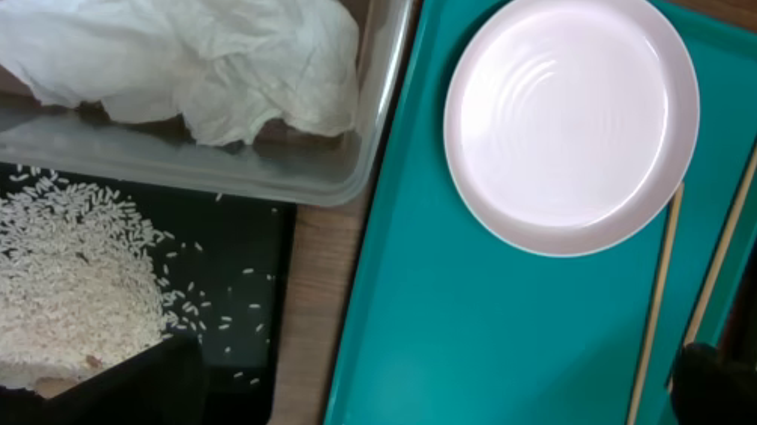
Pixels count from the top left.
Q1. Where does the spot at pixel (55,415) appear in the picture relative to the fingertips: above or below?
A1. Below

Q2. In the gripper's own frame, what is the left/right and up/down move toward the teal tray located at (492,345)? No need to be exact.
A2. Right: 4cm, down: 20cm

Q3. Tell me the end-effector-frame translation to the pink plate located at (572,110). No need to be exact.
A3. Right: 9cm, down: 3cm, forward: 26cm

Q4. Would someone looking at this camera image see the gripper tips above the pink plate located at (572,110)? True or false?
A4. False

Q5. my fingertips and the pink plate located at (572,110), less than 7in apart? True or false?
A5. False

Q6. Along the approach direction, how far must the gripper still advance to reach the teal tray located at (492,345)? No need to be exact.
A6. 22cm

